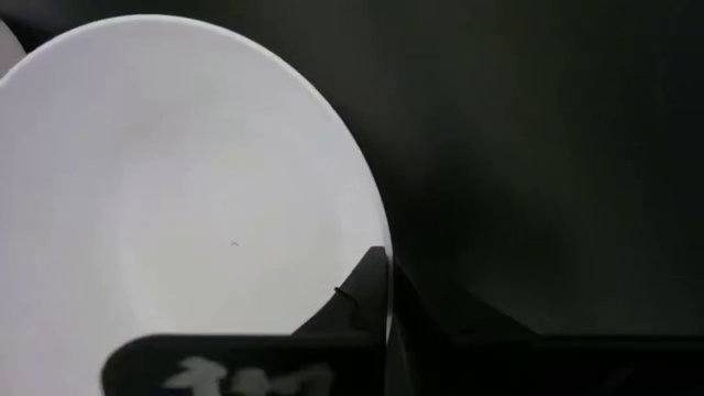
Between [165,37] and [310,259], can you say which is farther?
[310,259]

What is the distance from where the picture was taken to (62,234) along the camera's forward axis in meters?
0.147

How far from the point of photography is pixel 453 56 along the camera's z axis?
157 millimetres

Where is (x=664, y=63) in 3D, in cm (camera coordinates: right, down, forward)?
(12.6, -5.5, 14.2)

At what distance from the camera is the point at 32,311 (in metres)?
0.139

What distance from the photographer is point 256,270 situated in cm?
15.2

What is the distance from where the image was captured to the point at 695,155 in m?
0.141

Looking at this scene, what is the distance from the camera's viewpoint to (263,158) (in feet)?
0.473

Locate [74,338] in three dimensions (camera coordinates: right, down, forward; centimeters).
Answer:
(-11.4, 5.7, 14.3)

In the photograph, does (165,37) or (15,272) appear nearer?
(165,37)

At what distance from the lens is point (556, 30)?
149 mm

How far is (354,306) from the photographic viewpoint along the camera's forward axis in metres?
0.067

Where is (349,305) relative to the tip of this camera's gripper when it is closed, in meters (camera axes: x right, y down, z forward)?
(-0.011, 0.002, -0.042)

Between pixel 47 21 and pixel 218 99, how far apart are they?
148 mm

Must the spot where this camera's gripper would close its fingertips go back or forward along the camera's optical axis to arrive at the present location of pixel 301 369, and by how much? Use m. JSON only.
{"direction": "back", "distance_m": 0.074}

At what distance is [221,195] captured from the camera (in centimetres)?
15.3

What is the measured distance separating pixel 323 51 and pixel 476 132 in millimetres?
81

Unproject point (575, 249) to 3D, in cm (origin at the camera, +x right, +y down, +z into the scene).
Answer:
(9.5, 2.1, 15.1)

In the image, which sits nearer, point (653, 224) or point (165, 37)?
point (165, 37)

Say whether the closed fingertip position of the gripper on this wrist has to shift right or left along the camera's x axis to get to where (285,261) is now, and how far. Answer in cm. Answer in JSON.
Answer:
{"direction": "left", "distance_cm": 3.9}

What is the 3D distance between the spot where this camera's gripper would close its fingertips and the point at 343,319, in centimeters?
4.9

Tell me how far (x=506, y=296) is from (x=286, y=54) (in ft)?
0.499

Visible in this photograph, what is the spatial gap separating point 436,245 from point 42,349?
0.165 m

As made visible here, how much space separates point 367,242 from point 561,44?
0.390 feet

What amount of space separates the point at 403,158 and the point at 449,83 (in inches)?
1.54
